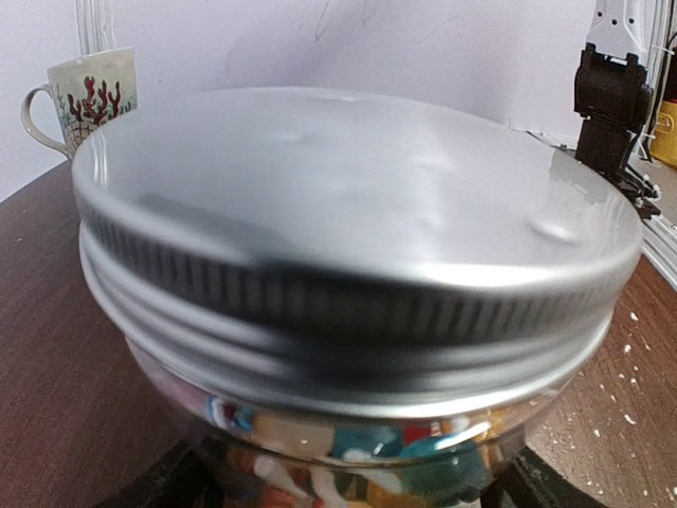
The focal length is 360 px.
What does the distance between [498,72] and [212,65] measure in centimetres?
46.7

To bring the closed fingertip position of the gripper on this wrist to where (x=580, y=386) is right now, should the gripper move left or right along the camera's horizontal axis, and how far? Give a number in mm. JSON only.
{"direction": "right", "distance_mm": 102}

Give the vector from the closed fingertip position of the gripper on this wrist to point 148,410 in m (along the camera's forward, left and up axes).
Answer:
(0.026, 0.081, -0.005)

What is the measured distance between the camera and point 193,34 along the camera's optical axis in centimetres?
45.4

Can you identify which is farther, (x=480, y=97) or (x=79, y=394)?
(x=480, y=97)

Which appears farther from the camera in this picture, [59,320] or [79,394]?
[59,320]

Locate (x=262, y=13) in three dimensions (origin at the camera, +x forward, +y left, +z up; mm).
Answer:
(442, 130, 385)

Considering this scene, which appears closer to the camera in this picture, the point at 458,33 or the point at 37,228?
the point at 37,228

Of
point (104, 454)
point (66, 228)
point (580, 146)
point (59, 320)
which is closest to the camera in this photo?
point (104, 454)

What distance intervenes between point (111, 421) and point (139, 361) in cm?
3.0

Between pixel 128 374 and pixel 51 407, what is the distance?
0.043 metres

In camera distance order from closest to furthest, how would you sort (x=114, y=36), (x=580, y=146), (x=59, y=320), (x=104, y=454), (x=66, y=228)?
(x=104, y=454), (x=59, y=320), (x=66, y=228), (x=580, y=146), (x=114, y=36)

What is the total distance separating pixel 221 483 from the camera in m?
0.073

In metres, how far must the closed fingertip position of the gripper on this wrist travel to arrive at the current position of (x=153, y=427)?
0.078

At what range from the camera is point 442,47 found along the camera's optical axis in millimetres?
470

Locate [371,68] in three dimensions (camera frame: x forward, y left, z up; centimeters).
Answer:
(49.5, -3.8, 30.5)

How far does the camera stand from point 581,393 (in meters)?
0.126

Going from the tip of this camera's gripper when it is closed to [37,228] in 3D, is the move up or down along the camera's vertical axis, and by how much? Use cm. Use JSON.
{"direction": "up", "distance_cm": 8.7}

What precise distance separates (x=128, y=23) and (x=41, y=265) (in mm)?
493

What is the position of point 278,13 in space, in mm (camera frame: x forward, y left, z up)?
(443, 105, 383)

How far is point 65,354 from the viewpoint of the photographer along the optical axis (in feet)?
0.447

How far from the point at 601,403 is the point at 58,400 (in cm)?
23.9

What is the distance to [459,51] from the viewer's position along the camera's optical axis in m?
0.472

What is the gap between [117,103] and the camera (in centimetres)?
26.1

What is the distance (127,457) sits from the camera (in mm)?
101

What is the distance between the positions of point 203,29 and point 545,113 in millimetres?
590

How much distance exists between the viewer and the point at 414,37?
46.4 cm
